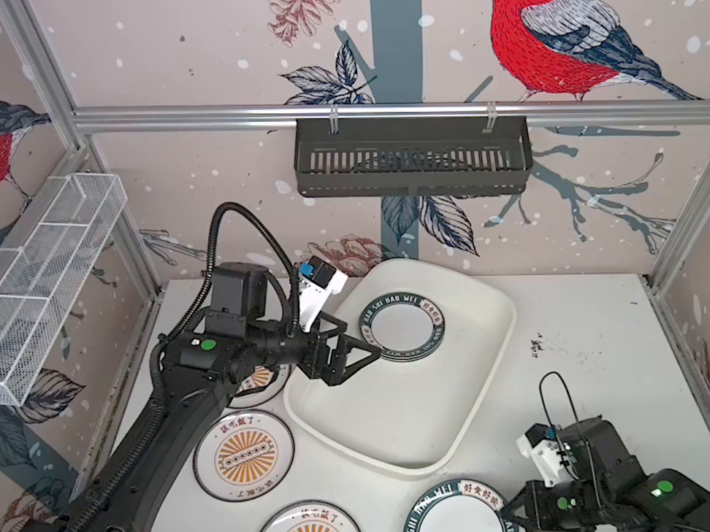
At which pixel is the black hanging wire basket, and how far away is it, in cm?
(363, 161), 106.9 cm
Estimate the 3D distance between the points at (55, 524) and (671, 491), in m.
0.594
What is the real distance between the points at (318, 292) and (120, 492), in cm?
33.0
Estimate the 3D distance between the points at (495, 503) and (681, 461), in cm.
39.8
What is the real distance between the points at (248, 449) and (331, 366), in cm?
38.2
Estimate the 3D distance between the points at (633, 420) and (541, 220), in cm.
45.7
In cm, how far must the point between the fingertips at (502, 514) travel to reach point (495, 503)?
1.8
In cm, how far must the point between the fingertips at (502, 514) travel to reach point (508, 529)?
2.4
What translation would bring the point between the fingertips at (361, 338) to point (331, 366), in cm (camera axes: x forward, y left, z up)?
-8.7, 3.6, -3.3
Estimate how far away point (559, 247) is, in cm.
121.4
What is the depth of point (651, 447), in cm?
97.0
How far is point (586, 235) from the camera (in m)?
1.188
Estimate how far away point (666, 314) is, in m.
1.231
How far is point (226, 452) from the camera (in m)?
0.962
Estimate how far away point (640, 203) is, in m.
1.109
